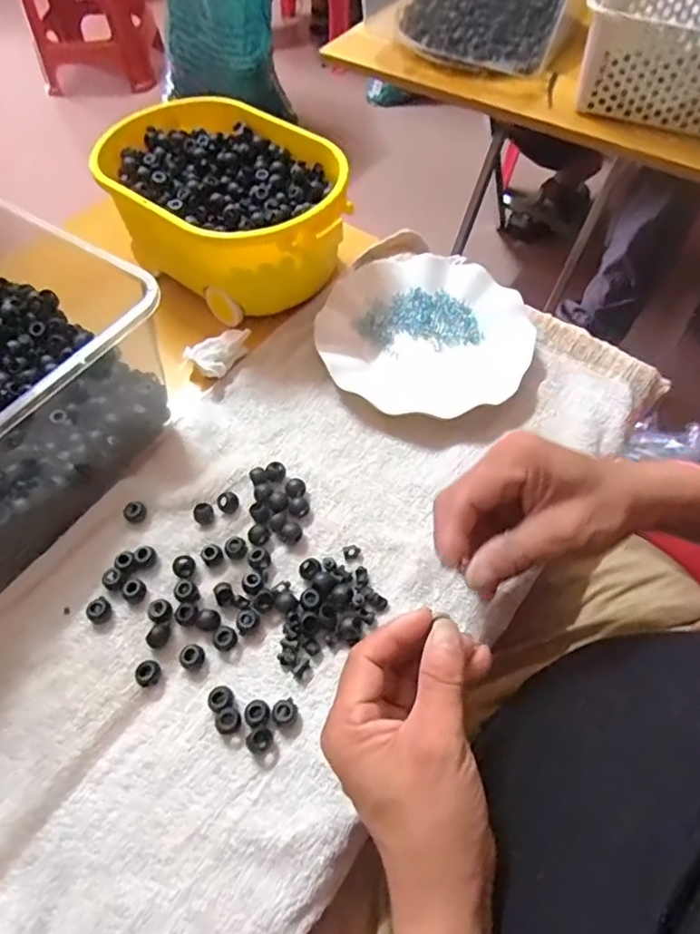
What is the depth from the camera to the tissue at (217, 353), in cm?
49.6
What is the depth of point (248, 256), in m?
0.487
